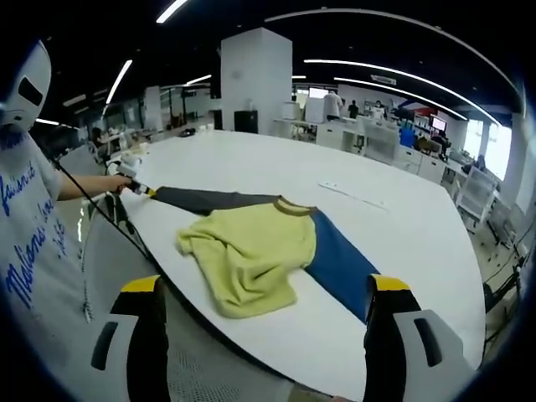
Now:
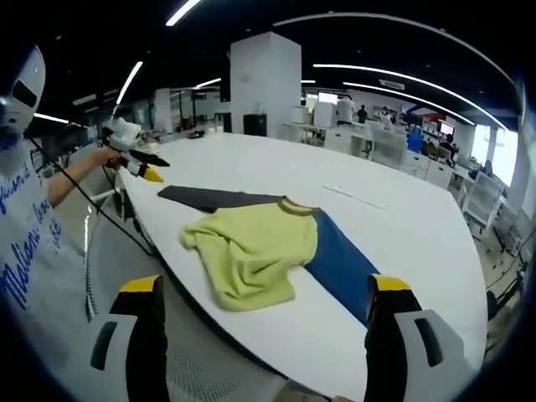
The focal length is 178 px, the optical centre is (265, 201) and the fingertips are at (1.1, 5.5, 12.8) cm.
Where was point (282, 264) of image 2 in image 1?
[282, 269]
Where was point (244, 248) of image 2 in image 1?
[242, 252]
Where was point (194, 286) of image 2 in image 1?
[193, 293]
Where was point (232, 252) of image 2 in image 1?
[230, 257]
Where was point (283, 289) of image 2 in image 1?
[284, 293]
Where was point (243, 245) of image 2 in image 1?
[241, 250]
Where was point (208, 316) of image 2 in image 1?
[208, 323]
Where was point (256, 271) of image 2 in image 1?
[256, 277]
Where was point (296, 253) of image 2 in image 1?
[295, 256]
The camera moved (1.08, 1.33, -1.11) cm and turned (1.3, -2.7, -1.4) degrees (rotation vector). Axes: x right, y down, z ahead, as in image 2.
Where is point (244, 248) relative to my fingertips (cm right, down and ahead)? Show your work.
In image 1: (242, 252)
Lens distortion: small
Corrected for the turn = (242, 252) rotated by (-1.3, 2.7, 1.4) degrees = (249, 256)
Shift in y = 256 - 248 = 8 px, too small to triangulate
Estimated depth ≈ 37.3 cm
Right of the camera ≈ -4.6 cm
Down from the camera ≈ 10.2 cm
From the fingertips = (right, down, depth) - fingertips = (-4.6, 10.2, 37.3) - (1.1, 5.5, 12.8) = (-5.7, 4.7, 24.5) cm
If I closed now, would that point be between the fingertips? no
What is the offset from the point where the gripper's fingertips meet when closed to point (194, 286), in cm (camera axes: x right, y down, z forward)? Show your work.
In image 1: (193, 293)
Lens distortion: too large to triangulate
Estimated depth ≈ 29.1 cm
Right of the camera ≈ -13.5 cm
Down from the camera ≈ 16.3 cm
From the fingertips = (right, down, depth) - fingertips = (-13.5, 16.3, 29.1) - (1.1, 5.5, 12.8) = (-14.6, 10.8, 16.3) cm
If I closed now, would that point be between the fingertips? no
